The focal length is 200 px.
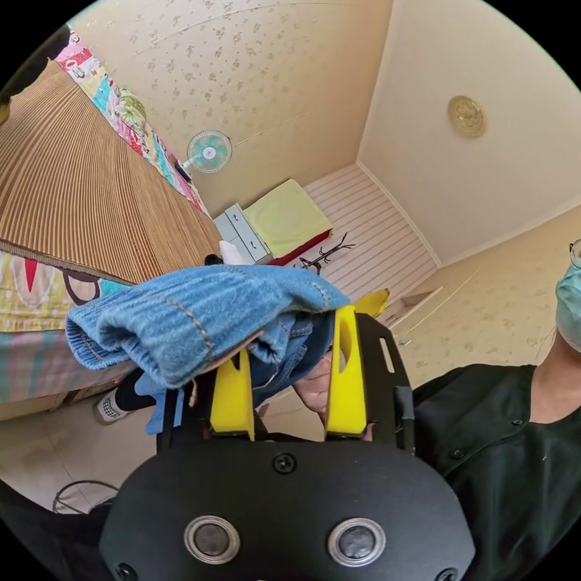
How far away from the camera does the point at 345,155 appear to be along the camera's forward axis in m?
4.220

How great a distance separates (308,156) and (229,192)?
1.794m

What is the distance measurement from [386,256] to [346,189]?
6.309 feet

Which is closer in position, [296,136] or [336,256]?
[296,136]

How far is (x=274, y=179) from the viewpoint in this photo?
3.913 meters

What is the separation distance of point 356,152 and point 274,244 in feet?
10.551

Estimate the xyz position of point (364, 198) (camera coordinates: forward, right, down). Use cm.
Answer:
(445.3, 178.5, -226.8)

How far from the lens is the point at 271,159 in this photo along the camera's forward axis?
3357 mm

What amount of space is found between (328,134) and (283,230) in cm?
222.2

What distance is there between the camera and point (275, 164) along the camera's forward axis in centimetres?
351.2

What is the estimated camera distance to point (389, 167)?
3813 millimetres

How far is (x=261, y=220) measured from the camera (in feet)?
13.227

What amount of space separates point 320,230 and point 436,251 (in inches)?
111.55

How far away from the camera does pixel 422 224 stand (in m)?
3.958

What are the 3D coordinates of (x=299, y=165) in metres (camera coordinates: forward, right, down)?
(3.885, 0.185, -2.687)

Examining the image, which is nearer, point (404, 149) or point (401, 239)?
point (404, 149)

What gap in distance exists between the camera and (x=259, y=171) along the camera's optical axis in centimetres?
349.4

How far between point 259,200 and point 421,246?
390.4 cm

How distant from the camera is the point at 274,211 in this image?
404.5 centimetres

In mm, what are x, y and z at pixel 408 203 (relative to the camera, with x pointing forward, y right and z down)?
(4015, 2730, -2089)
